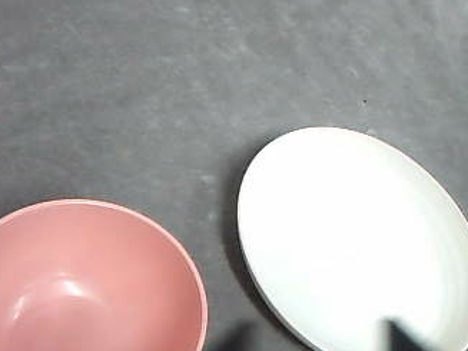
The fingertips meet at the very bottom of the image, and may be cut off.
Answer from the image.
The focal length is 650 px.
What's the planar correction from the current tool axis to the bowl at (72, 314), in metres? Left: 0.14 metres; down: 0.12 metres.
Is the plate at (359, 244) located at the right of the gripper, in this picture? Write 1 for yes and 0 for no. 1
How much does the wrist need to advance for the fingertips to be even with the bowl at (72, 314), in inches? About 8 inches.
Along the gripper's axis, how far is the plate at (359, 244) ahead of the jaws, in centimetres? About 33 centimetres.
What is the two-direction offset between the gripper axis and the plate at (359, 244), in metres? Right: 0.03 metres; down: 0.14 metres.
